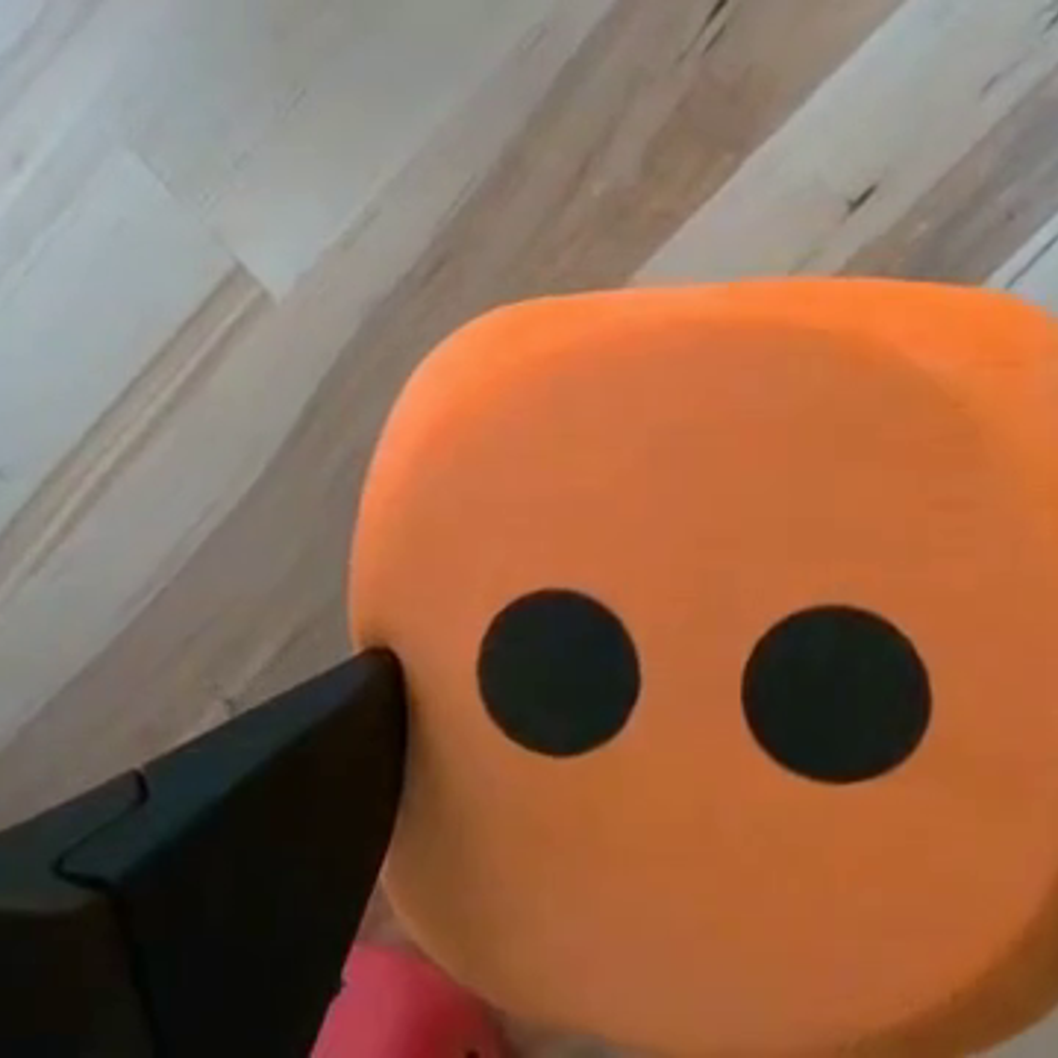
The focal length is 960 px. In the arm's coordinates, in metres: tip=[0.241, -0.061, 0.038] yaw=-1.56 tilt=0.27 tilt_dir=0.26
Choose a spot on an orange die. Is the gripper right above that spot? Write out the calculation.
Orange die: at (733, 504)
Spot straight below the gripper: (742, 702)
Gap right in the picture ≈ -0.002 m
Gap up in the picture ≈ 0.023 m
Picture right, in the arm's axes = (cos(yaw), sin(yaw)) = (cos(-1.56), sin(-1.56)) = (0.011, -1.000)
Picture up, in the arm's axes = (-sin(yaw), cos(yaw)) = (1.000, 0.011)
Move = gap right × picture right + gap up × picture up = -0.002 × (0.011, -1.000) + 0.023 × (1.000, 0.011) = (0.023, 0.002) m
Target = tip + move = (0.241, -0.061) + (0.023, 0.002) = (0.264, -0.059) m
Length of the move = √(0.023² + 0.002²) = 0.023 m
Lined up (within 0.02 m)? 0.023 ≥ 0.02, so no
